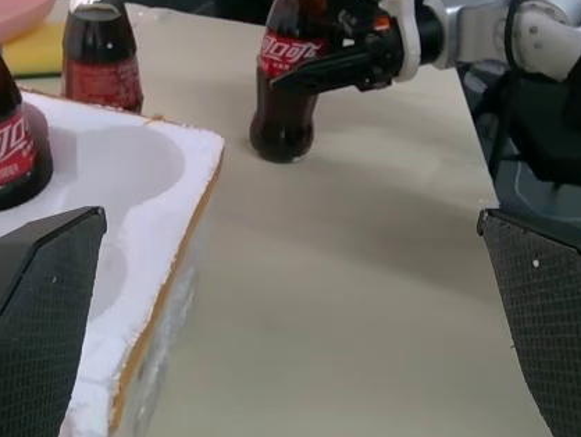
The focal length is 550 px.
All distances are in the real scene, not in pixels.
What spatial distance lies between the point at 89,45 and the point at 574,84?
0.329 m

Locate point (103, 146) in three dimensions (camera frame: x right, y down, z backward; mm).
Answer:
(-103, -40, -295)

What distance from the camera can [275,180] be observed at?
444mm

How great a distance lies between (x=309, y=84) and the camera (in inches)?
16.34

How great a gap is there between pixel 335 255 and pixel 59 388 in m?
0.315

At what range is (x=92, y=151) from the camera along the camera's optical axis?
29.4cm

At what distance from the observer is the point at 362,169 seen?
475 millimetres

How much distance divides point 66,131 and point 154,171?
59 millimetres

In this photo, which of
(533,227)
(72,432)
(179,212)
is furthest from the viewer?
(179,212)

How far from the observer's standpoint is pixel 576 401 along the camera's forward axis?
0.079m

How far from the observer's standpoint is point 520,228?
9.1 centimetres

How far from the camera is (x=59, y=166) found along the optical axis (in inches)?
11.57

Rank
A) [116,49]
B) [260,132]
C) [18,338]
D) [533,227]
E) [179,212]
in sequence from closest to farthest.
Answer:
1. [18,338]
2. [533,227]
3. [179,212]
4. [116,49]
5. [260,132]

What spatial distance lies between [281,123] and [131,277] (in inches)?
9.87

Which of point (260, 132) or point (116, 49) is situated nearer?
point (116, 49)

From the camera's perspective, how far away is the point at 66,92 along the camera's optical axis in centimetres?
36.3

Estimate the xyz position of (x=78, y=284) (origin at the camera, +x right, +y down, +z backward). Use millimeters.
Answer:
(-34, 10, -85)

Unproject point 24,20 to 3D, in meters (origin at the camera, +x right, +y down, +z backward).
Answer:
(-0.271, -0.202, -0.527)

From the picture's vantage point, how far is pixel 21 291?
0.216 feet

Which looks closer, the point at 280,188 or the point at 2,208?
the point at 2,208

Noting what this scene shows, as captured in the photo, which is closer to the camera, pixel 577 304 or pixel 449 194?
pixel 577 304

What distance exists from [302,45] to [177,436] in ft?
0.910

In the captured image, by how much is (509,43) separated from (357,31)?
4.19 inches
